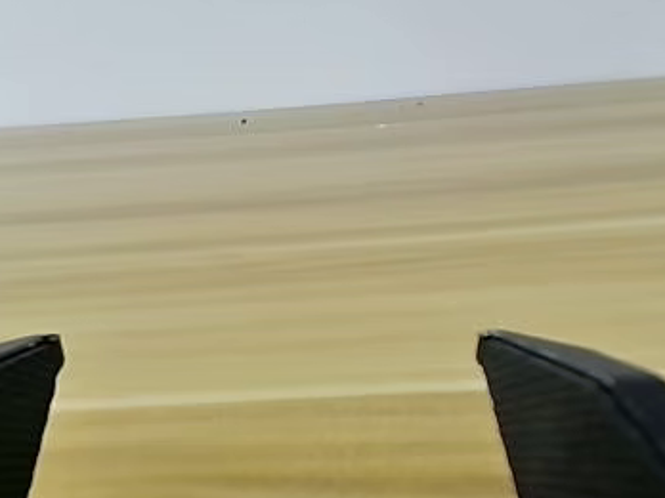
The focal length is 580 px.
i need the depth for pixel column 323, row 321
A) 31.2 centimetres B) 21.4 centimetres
B
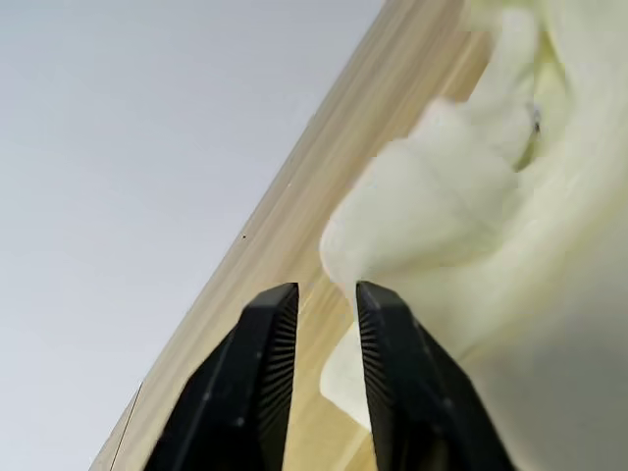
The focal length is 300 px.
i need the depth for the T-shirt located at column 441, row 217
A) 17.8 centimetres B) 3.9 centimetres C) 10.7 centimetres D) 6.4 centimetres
C
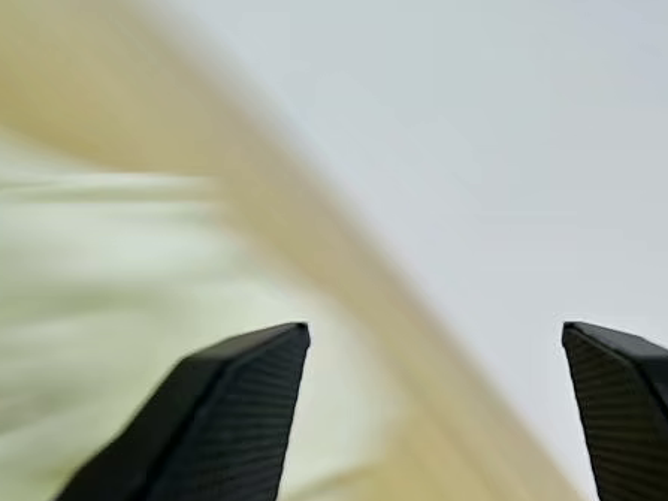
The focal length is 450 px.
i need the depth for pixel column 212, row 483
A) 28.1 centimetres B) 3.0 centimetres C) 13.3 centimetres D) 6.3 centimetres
D
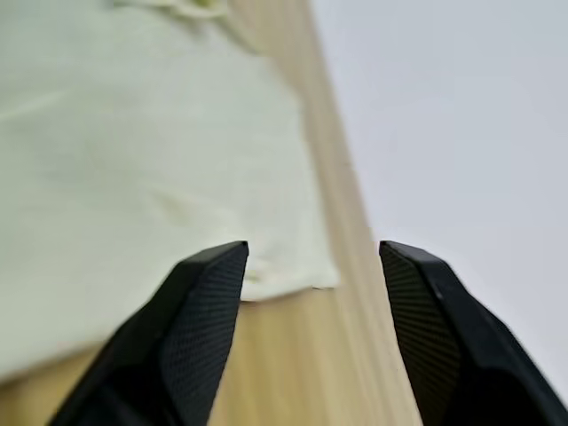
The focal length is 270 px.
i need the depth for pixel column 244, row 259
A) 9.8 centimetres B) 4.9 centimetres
A
